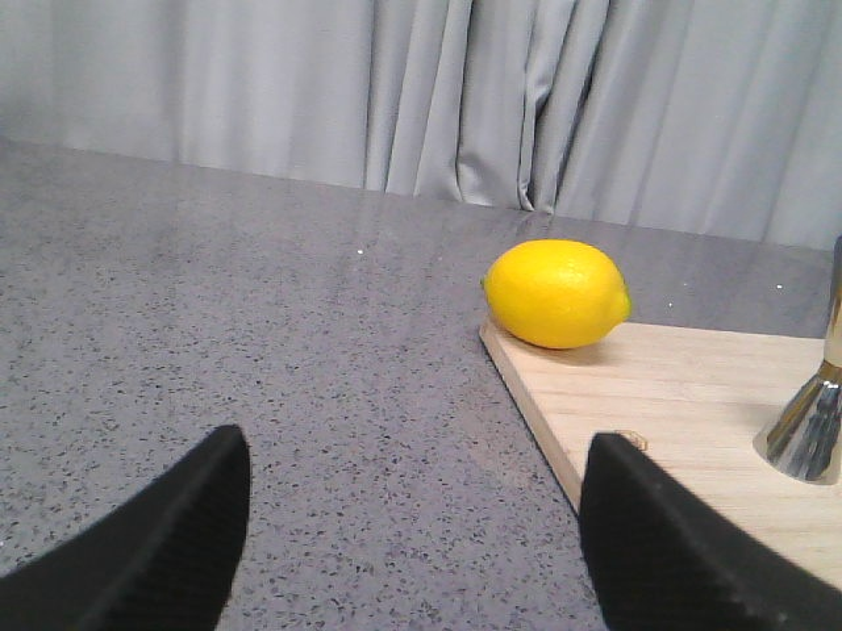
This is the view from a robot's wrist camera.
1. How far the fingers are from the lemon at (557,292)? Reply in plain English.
The lemon at (557,292) sits 26.8 centimetres from the gripper's fingertips.
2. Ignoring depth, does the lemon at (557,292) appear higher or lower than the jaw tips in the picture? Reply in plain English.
In the picture, the lemon at (557,292) appears higher than the jaw tips.
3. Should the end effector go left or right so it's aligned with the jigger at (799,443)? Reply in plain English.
In the photo, the jigger at (799,443) is found to the right of the gripper.
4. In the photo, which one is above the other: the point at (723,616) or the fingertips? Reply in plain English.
In the photo, the fingertips are above the point at (723,616).
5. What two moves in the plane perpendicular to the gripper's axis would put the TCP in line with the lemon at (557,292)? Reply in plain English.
The in-plane displacement from the gripper axis to the lemon at (557,292) amounts to 8.1 centimetres to the right and 6.0 centimetres down.
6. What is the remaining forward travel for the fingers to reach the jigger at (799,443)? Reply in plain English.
Moving straight along its axis, the tool tip reaches the level of the jigger at (799,443) after 18.1 centimetres.
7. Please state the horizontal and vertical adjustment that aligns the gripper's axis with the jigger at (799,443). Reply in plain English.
The alignment correction needed for the jigger at (799,443) in the gripper's frame is 19.3 centimetres to the right and 11.6 centimetres down.
